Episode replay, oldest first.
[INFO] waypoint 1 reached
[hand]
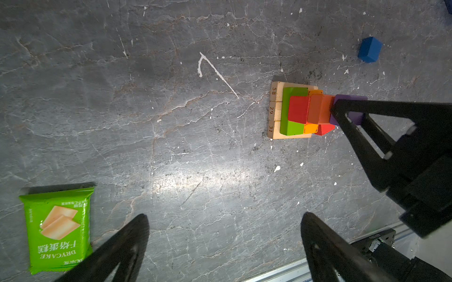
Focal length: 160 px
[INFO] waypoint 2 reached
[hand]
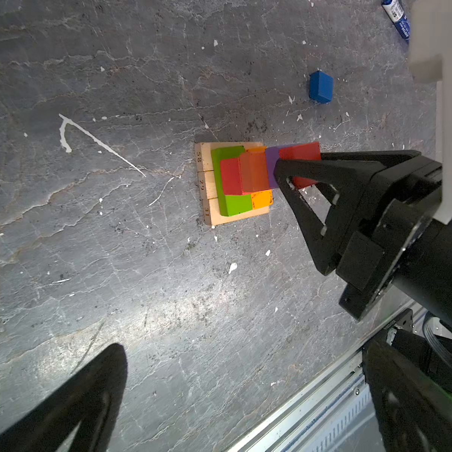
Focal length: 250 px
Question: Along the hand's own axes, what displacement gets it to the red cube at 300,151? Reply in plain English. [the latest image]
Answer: The red cube at 300,151 is 1.6 in to the right, 1.7 in up and 4.9 in forward.

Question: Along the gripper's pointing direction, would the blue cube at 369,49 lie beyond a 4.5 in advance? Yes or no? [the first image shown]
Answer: yes

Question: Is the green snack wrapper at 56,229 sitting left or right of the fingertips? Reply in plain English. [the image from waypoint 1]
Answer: Left for the green snack wrapper at 56,229.

